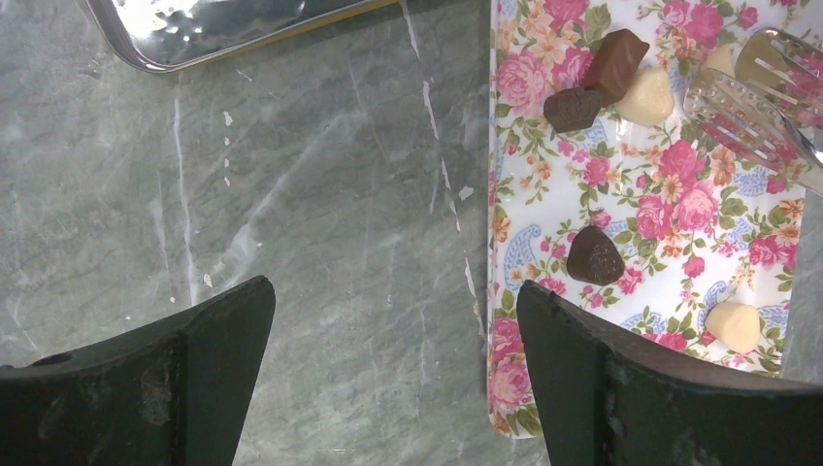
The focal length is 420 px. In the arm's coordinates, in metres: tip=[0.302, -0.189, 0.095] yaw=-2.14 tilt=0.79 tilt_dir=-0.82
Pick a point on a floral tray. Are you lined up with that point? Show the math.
Floral tray: pixel (695, 211)
Going straight down, the gripper lands at: (362, 249)
Offset right in the image ≈ 0.210 m
Offset up in the image ≈ 0.020 m
Image right, in the arm's axes = (cos(yaw), sin(yaw)) = (cos(-2.14), sin(-2.14)) = (-0.539, -0.842)
Image up, in the arm's axes = (-sin(yaw), cos(yaw)) = (0.842, -0.539)
Move = offset right × image right + offset up × image up = 0.210 × (-0.539, -0.842) + 0.020 × (0.842, -0.539) = (-0.096, -0.188) m
Target = tip + move = (0.302, -0.189) + (-0.096, -0.188) = (0.206, -0.377) m
Length of the move = √((-0.096)² + (-0.188)²) = 0.211 m
Lined up (within 0.02 m)? 0.211 ≥ 0.02, so no
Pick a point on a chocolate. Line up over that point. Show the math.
Chocolate: pixel (621, 52)
Going straight down, the gripper lands at: (362, 249)
Offset right in the image ≈ 0.135 m
Offset up in the image ≈ 0.106 m
Image right, in the arm's axes = (cos(yaw), sin(yaw)) = (cos(-2.14), sin(-2.14)) = (-0.539, -0.842)
Image up, in the arm's axes = (-sin(yaw), cos(yaw)) = (0.842, -0.539)
Move = offset right × image right + offset up × image up = 0.135 × (-0.539, -0.842) + 0.106 × (0.842, -0.539) = (0.016, -0.171) m
Target = tip + move = (0.302, -0.189) + (0.016, -0.171) = (0.318, -0.360) m
Length of the move = √(0.016² + (-0.171)²) = 0.172 m
Lined up already (within 0.02 m)? 0.172 ≥ 0.02, so no
